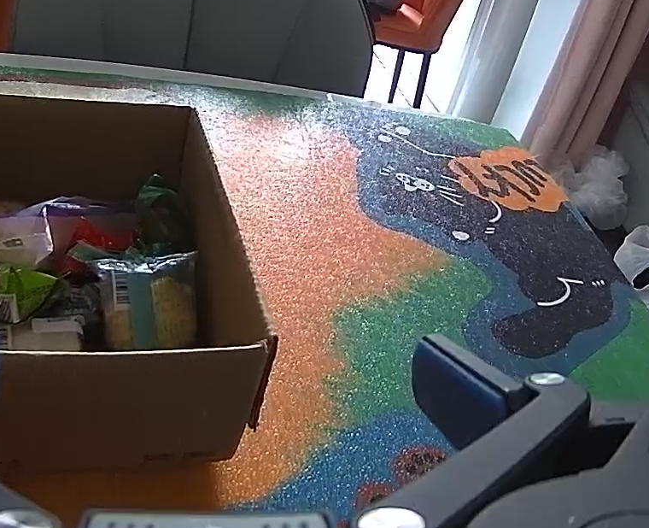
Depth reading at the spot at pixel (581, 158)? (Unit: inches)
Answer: 83.3
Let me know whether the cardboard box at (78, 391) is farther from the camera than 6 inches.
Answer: Yes.
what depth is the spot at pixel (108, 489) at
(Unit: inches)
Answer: 11.5
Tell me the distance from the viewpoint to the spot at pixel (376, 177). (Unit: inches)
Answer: 23.5
